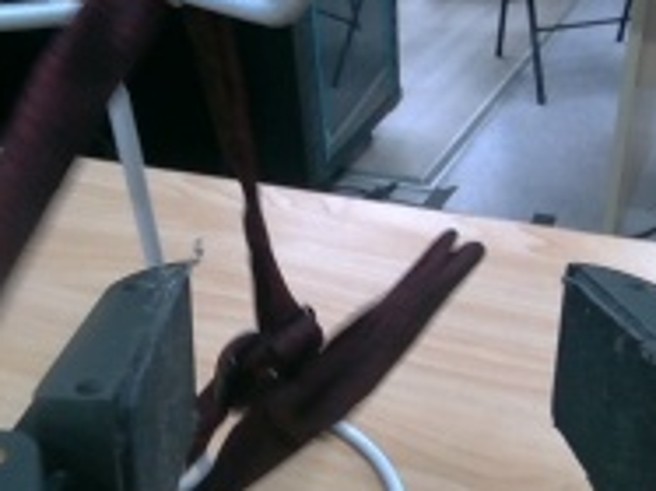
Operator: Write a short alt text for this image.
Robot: A robot gripper near a knotted dark strap and white rods on a wooden table.
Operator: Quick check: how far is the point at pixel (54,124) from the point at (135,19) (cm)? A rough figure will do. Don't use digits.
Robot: Two centimetres
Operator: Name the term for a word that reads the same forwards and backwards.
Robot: A palindrome
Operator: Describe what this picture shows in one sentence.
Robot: Two dark gripper fingers are held over a light wooden table where a dark maroon fabric strap is knotted around a white rod or frame, with a floor and some dark furniture legs in the background.
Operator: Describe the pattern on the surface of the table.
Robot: It has a light brown wood-grain pattern.
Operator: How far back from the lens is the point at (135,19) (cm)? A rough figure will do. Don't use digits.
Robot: Thirteen centimetres
